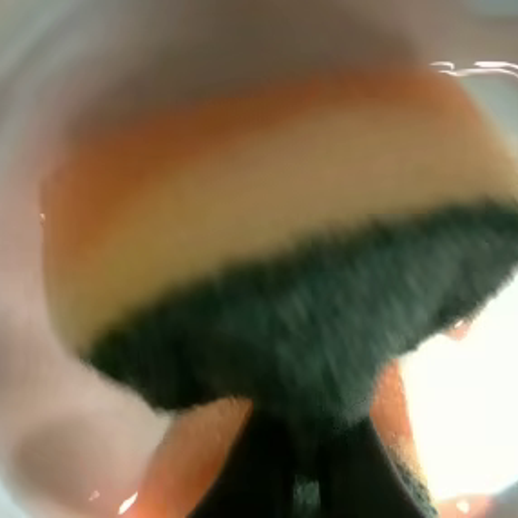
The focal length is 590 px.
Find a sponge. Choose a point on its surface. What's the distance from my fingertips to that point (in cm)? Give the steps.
Where the fingertips would meet: at (306, 401), depth ≈ 9.5 cm
Sponge: at (285, 227), depth ≈ 7.8 cm
Forward = object depth - fingertip depth = 7.8 - 9.5 = -1.7 cm
Right of the fingertips ≈ -0.3 cm
Down from the fingertips ≈ -2.9 cm
Distance = √(forward² + right² + down²) = √((-1.7)² + (-0.3)² + (-2.9)²) = 3.4 cm
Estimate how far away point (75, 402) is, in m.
0.096
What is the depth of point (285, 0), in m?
0.076
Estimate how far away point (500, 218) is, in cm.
8.8
